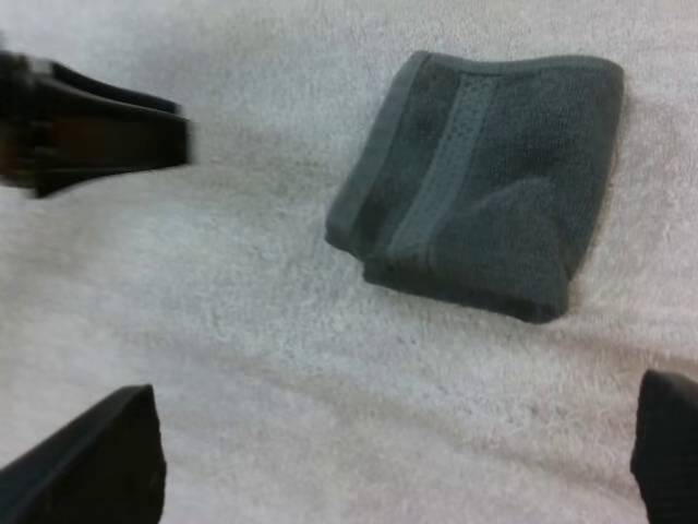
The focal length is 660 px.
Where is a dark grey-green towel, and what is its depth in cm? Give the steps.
Position in the image: (466, 204)
Opposite edges: (442, 299), (499, 63)
Size in pixels = sqrt((499 - 442)^2 + (299 - 63)^2) = 243 px
Actual size: about 15.5 cm
Distance from the camera = focal length * actual size / size in pixels = 660 * 15.5 / 243 = 42.1 cm
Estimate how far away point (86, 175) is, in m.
0.33
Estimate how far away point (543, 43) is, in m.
0.42
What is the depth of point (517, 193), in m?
0.39
